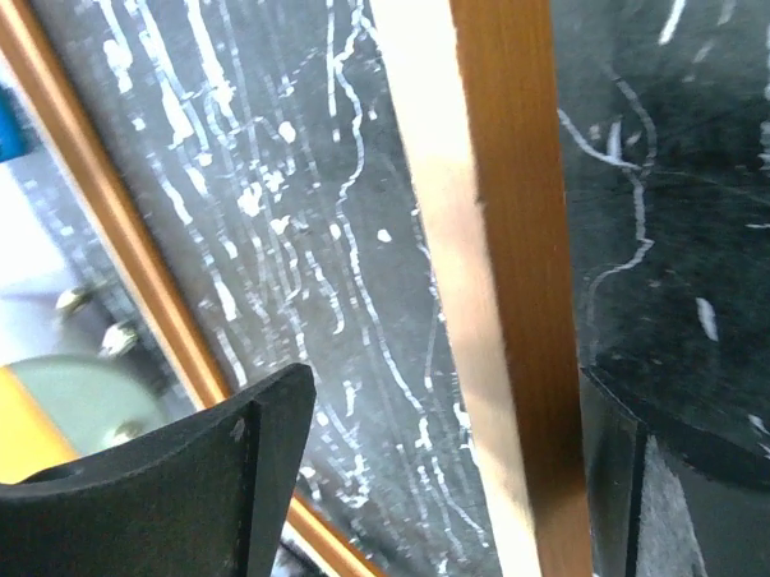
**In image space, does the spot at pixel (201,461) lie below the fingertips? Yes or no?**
Yes

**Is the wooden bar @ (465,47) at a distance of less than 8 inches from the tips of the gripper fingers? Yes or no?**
Yes

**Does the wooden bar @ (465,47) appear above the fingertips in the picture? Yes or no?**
Yes

